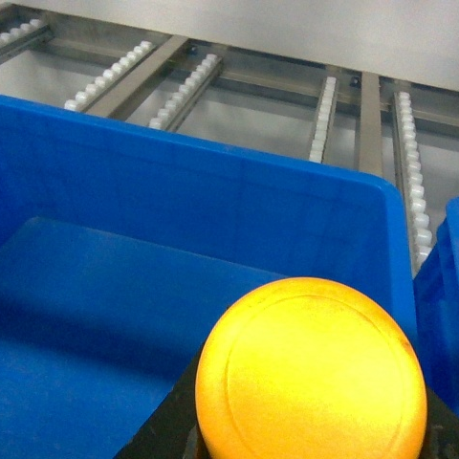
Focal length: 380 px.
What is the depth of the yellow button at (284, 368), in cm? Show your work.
Real size ~ 4.0 cm
Opposite edges: (197, 368), (420, 368)
Apparent size = 420 - 197 = 223 px
Distance = focal length * real size / apparent size = 380 * 4.0 / 223 = 6.8 cm
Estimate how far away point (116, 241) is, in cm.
46.2
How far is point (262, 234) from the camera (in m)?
0.408
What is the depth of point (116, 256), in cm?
44.8
